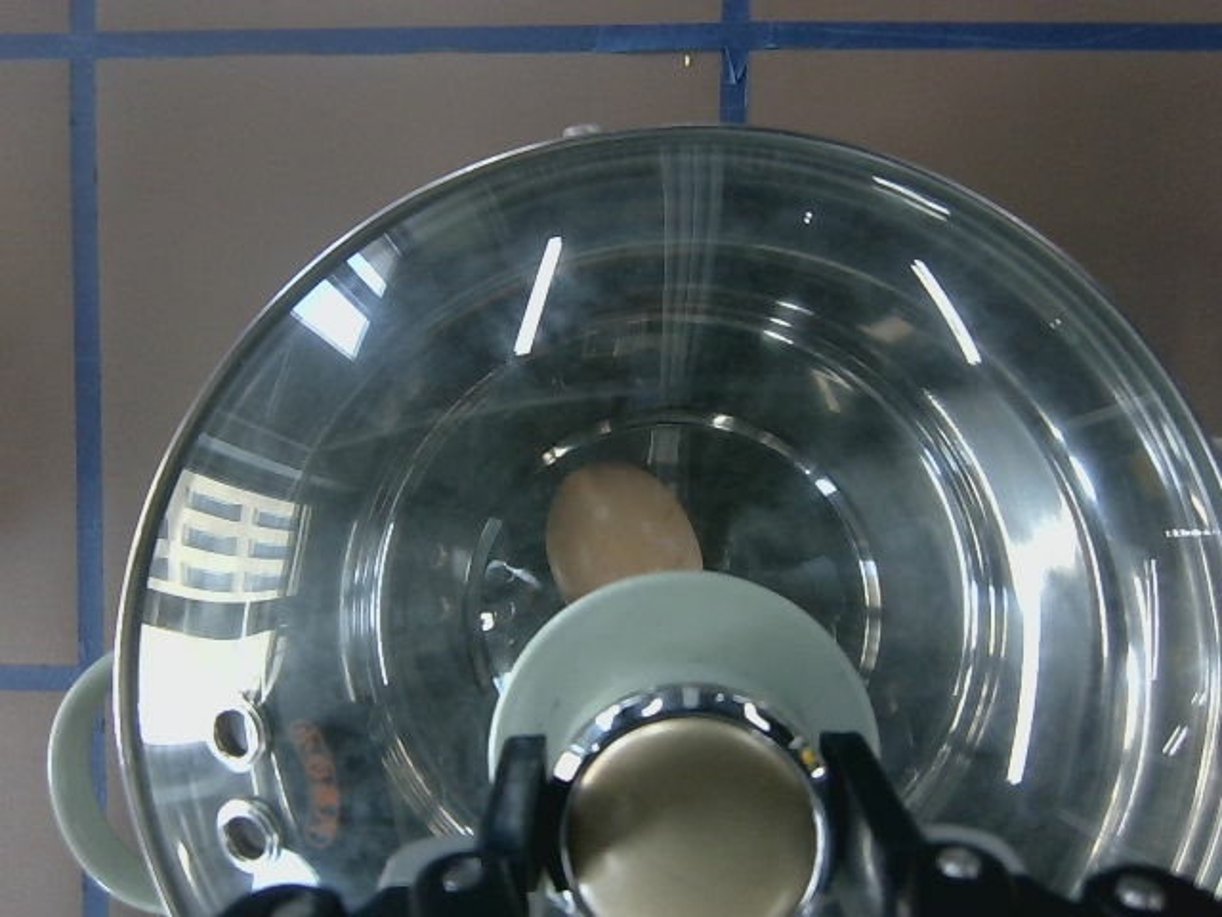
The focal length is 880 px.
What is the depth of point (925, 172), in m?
0.18
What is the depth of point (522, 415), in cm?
26.2
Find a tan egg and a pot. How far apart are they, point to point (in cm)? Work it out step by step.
Tan egg: at (617, 526), depth ≈ 25.1 cm
Pot: at (905, 425), depth ≈ 25.5 cm
Offset in the image plane ≈ 8.8 cm
Depth offset = 25.5 - 25.1 = 0.4 cm
Total distance = sqrt(offset in the image plane^2 + depth offset^2) = sqrt(8.8^2 + 0.4^2) = 8.8 cm
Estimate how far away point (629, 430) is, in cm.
27.7
